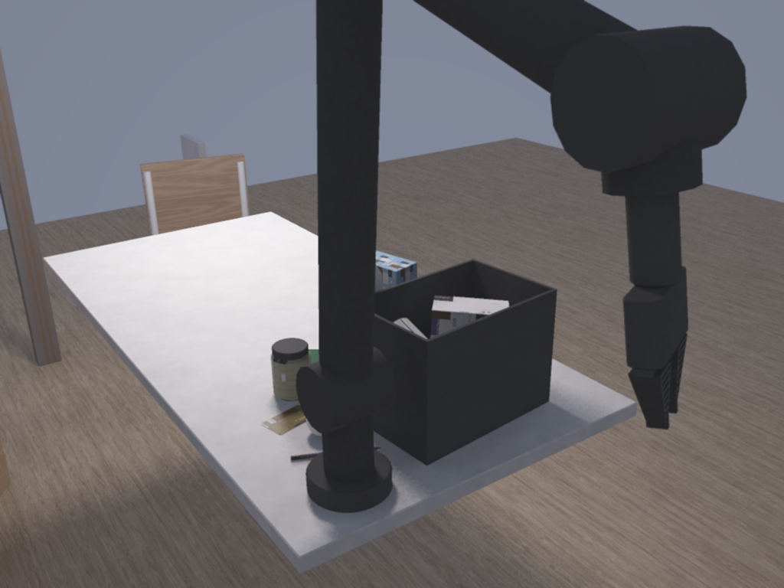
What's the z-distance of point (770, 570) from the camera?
Somewhere near 2.26 metres.
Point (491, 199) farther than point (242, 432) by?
About 4.29 metres further away.
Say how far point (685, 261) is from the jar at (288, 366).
Estimated: 3.58 metres.
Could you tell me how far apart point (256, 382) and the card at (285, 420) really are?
Approximately 0.16 metres.
